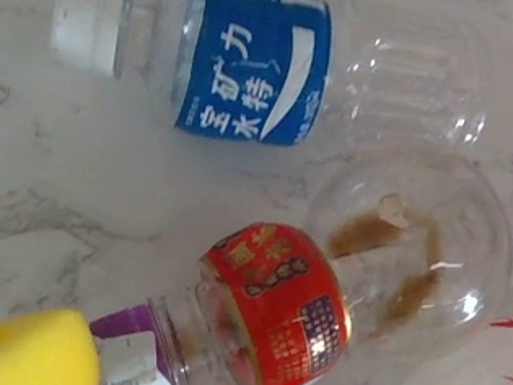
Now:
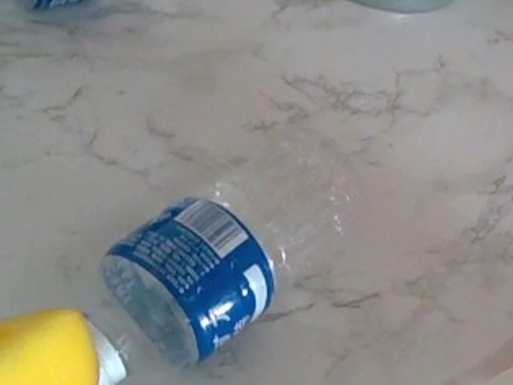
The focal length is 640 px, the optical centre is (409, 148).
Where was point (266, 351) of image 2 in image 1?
[341, 193]
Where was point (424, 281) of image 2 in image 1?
out of view
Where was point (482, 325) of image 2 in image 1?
out of view
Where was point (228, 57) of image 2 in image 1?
out of view
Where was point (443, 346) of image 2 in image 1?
out of view
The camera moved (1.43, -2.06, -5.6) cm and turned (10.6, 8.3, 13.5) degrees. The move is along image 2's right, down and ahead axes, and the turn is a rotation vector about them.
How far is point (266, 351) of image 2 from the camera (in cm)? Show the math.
Same point in image 1: (341, 193)
Lens distortion: small
Corrected for the turn = (341, 193) rotated by (-10.6, -8.3, -13.5) degrees = (270, 344)
Shift in y = 344 - 351 = -7 px, too small to triangulate
Depth by eye ≈ 31.6 cm
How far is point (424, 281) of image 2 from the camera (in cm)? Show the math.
Same point in image 1: out of view, so can't triangulate
Depth by eye ≈ 38.1 cm
